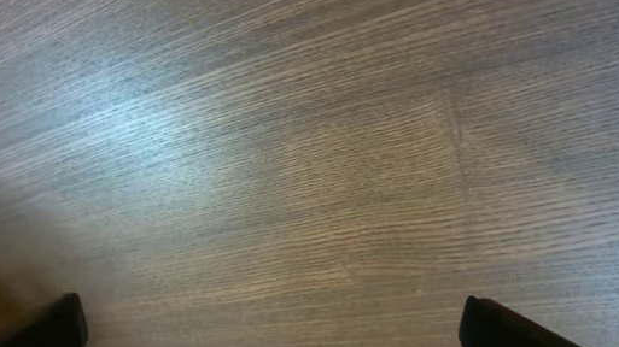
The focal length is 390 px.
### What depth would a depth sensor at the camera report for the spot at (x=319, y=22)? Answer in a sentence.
In this image, the depth of the spot at (x=319, y=22) is roughly 210 millimetres.

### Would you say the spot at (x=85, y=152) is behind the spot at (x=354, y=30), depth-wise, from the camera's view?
Yes

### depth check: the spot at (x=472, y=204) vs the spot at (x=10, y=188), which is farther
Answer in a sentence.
Measured from the camera, the farther of the spot at (x=472, y=204) and the spot at (x=10, y=188) is the spot at (x=10, y=188).

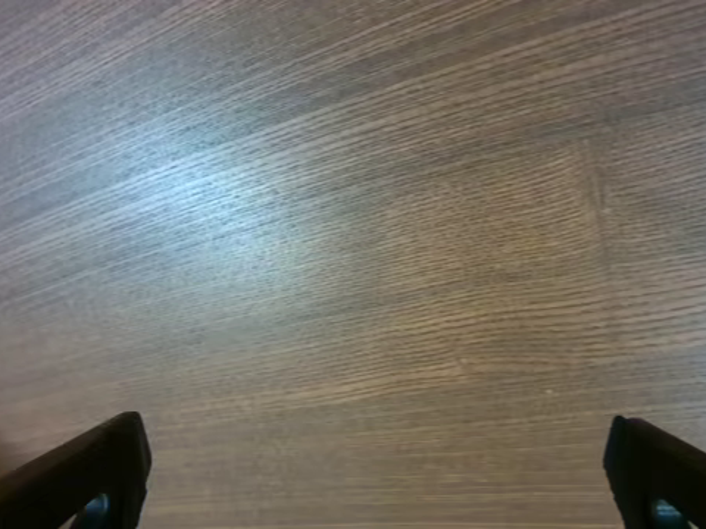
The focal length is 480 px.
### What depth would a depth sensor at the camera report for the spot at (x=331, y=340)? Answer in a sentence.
In this image, the depth of the spot at (x=331, y=340) is roughly 259 millimetres.

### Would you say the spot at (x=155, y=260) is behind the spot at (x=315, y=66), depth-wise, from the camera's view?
Yes

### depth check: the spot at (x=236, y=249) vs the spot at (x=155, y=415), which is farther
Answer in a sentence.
Measured from the camera, the farther of the spot at (x=236, y=249) and the spot at (x=155, y=415) is the spot at (x=155, y=415).

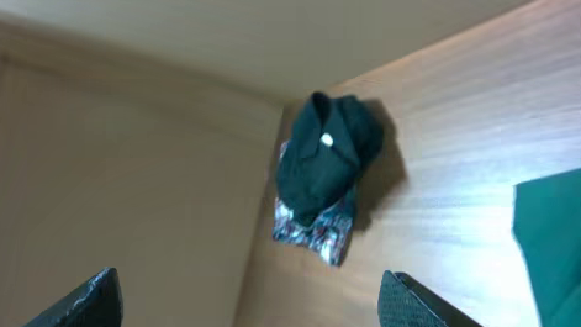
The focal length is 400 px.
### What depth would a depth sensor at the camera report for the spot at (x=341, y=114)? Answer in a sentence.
In this image, the depth of the spot at (x=341, y=114) is roughly 636 millimetres.

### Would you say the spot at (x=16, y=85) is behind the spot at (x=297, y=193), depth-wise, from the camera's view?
Yes

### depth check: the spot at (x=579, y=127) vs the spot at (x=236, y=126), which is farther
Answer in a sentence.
Measured from the camera, the farther of the spot at (x=579, y=127) and the spot at (x=236, y=126) is the spot at (x=236, y=126).

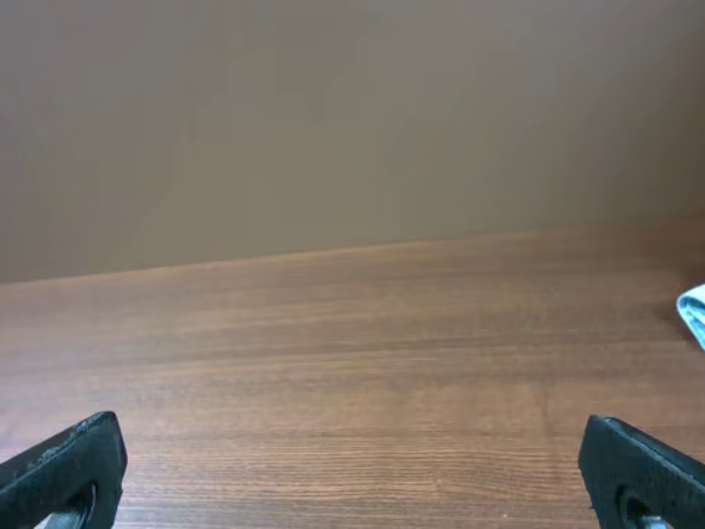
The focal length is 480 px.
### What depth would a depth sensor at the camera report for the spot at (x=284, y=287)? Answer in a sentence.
In this image, the depth of the spot at (x=284, y=287) is roughly 568 millimetres.

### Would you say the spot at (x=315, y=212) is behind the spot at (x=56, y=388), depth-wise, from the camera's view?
Yes

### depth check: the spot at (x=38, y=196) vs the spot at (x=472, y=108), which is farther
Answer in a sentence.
Measured from the camera, the farther of the spot at (x=38, y=196) and the spot at (x=472, y=108) is the spot at (x=38, y=196).

